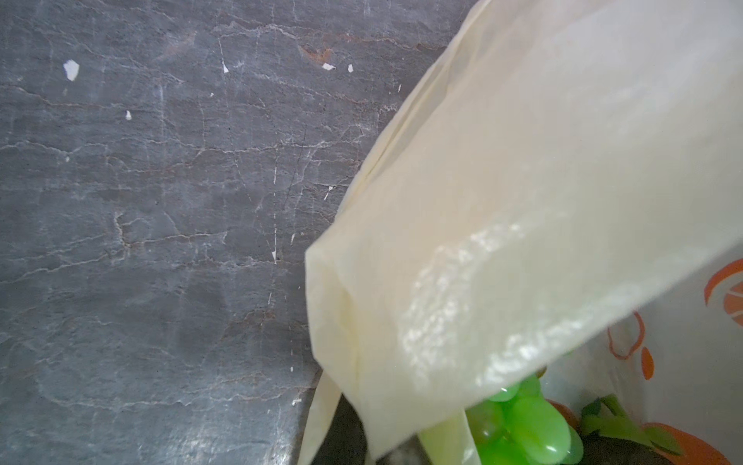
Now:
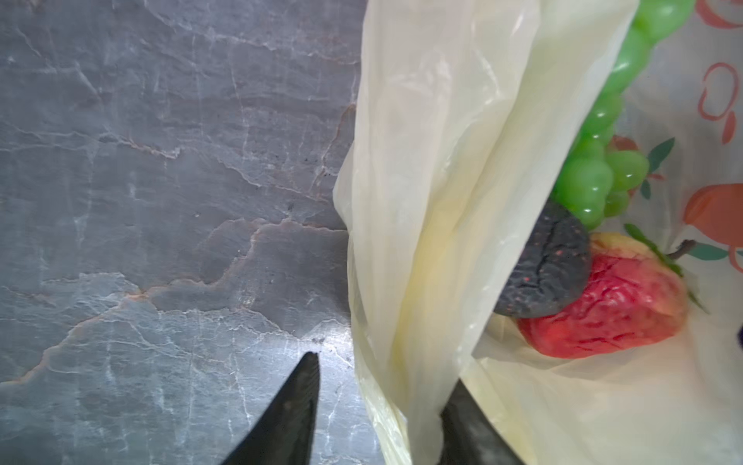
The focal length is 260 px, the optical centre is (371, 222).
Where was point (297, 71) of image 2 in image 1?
[214, 421]
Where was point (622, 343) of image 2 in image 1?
out of view
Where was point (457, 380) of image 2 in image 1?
moved
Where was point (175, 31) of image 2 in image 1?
[72, 412]
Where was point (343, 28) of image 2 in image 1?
[266, 361]
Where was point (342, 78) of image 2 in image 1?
[265, 415]
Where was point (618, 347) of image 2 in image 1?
out of view
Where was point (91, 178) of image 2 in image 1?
out of view
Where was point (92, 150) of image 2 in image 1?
out of view
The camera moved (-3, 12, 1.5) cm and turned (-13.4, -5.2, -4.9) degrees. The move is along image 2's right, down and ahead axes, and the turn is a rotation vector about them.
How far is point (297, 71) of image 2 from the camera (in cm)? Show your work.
Same point in image 1: (214, 421)
Lens distortion: small, but non-square pixels can throw off triangulation
Depth by eye: about 12.9 cm
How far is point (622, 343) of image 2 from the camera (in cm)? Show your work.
Same point in image 1: out of view, so can't triangulate
Depth by eye: about 11.9 cm
